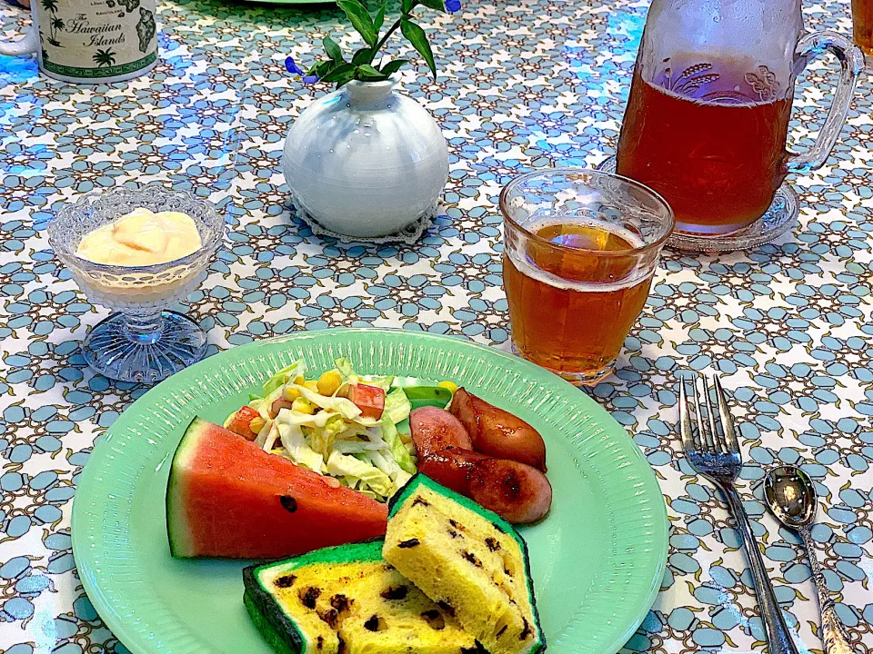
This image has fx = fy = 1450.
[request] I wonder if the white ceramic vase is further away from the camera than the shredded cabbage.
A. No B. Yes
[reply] B
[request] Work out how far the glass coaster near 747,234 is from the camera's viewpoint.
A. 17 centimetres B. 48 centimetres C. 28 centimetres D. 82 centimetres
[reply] D
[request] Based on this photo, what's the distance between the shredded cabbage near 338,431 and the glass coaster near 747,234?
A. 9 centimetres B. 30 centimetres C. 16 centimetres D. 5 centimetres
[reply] B
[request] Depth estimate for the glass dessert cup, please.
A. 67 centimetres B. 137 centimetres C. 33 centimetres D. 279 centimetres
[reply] A
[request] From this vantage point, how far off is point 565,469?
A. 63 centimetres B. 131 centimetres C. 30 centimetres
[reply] A
